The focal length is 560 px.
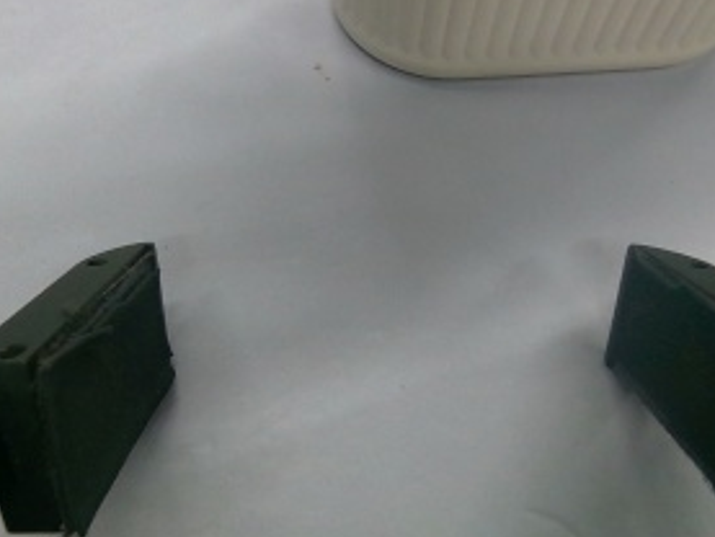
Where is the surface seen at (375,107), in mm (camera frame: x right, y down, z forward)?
(4, -37, 129)

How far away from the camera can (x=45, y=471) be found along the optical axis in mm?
65

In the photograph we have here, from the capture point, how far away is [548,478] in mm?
94

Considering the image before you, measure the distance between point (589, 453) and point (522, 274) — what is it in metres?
0.035

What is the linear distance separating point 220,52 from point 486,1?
63 mm

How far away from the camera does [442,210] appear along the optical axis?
0.383 ft

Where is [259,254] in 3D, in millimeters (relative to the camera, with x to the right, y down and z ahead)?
(-20, -3, 112)

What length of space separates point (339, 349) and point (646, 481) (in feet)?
0.185

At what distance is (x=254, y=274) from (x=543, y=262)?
0.189 ft

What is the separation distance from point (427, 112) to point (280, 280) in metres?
0.052

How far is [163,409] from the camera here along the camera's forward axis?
0.313ft

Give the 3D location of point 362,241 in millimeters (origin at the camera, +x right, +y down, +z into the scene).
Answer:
(1, -5, 113)

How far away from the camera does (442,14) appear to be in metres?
0.117

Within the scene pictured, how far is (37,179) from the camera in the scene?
0.389 ft

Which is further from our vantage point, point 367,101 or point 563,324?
point 367,101

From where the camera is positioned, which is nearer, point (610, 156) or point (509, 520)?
point (509, 520)

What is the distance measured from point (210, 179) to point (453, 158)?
2.06 inches

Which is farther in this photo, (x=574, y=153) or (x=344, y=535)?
(x=574, y=153)

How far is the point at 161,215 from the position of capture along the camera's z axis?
115 mm

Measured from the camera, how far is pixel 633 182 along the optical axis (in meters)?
0.121

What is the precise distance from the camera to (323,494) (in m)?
0.092
